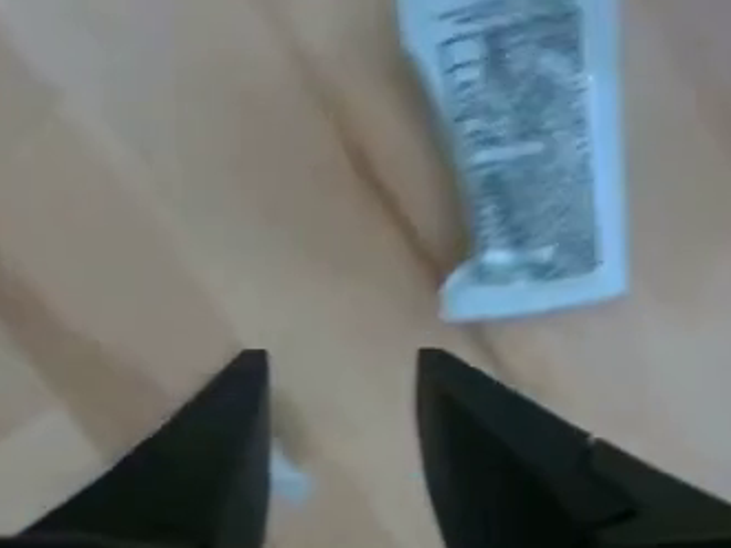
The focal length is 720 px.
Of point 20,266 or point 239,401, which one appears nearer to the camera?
point 239,401

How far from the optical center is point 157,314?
0.459ft

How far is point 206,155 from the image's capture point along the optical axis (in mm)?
128

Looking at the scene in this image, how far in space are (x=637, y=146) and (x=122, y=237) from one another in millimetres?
93

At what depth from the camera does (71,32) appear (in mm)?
122

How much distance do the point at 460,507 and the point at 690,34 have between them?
0.081m

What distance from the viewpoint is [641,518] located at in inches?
2.44

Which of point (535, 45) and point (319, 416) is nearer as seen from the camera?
point (535, 45)

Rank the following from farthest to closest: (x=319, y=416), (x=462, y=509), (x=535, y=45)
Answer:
(x=319, y=416) > (x=535, y=45) > (x=462, y=509)

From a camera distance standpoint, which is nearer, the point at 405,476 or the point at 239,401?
the point at 239,401

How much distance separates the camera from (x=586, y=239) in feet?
0.416

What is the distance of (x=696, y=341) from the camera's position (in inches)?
5.24

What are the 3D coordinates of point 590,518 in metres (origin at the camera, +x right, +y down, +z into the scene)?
(0.018, 0.020, 0.062)

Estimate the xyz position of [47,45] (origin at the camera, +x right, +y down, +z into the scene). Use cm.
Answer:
(-5.7, -4.1, 12.3)

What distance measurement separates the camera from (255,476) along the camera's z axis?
0.233ft

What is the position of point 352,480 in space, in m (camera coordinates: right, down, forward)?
(-0.003, 0.043, 0.149)

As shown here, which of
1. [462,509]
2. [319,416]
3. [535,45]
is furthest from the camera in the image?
[319,416]

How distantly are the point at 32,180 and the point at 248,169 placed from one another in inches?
1.69

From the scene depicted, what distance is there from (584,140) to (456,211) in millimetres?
24

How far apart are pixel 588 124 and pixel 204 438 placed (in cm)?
8.1

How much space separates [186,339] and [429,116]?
6.4cm

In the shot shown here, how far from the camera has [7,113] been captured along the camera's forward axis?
5.05 inches

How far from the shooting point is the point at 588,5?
11.5cm
